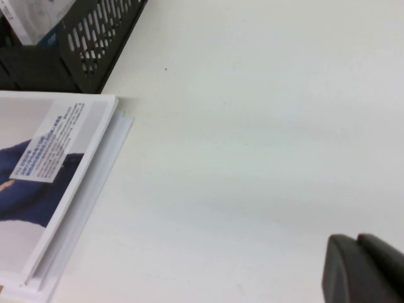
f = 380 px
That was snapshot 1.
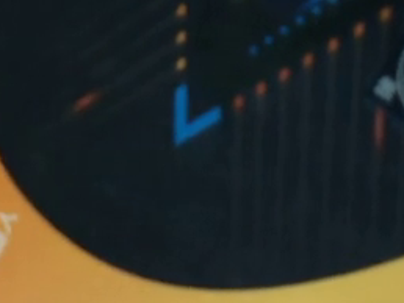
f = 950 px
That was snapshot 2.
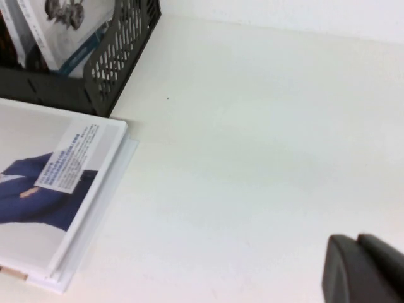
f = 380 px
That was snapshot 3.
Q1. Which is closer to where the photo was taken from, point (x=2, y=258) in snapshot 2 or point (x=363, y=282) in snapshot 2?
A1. point (x=363, y=282) in snapshot 2

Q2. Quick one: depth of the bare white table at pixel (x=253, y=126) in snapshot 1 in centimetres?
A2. 40.1 cm

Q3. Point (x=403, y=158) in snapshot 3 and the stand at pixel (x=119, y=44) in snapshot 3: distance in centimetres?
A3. 40.9 cm

